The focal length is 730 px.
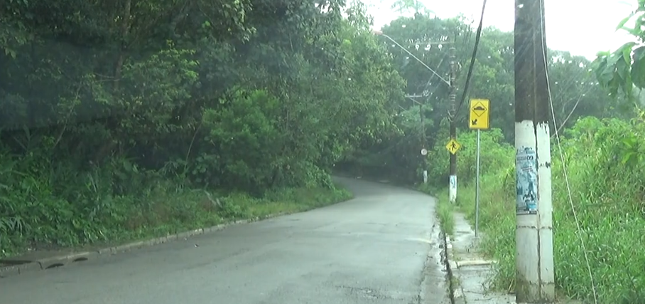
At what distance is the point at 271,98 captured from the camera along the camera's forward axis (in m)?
32.5

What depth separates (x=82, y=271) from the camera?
12.5 m

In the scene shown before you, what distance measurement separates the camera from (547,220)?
8.69 meters

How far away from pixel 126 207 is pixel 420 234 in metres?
8.13

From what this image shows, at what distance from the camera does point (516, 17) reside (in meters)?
8.91

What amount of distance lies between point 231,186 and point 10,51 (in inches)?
794

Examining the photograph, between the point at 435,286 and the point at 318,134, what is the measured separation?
24.7 m

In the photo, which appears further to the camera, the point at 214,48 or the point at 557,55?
the point at 557,55

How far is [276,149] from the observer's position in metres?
32.8

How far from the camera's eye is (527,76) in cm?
878

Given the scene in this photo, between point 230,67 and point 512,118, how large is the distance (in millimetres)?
31610

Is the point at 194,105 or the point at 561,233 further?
the point at 194,105

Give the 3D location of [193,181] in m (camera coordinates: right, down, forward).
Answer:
(-5.46, 1.23, 30.92)

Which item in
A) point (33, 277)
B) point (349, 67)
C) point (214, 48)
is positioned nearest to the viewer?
point (33, 277)

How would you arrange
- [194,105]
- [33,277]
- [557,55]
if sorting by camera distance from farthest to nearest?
[557,55] → [194,105] → [33,277]

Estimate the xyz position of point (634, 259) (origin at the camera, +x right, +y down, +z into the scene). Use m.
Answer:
(3.79, 1.30, 8.86)

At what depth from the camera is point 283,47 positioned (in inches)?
757

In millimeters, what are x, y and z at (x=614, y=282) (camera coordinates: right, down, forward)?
(3281, 1470, 8211)

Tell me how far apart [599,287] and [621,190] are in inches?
216

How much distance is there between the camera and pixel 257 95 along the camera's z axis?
32438 mm

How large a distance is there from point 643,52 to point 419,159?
196 ft

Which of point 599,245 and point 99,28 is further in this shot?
point 99,28

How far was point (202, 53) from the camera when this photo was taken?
760 inches
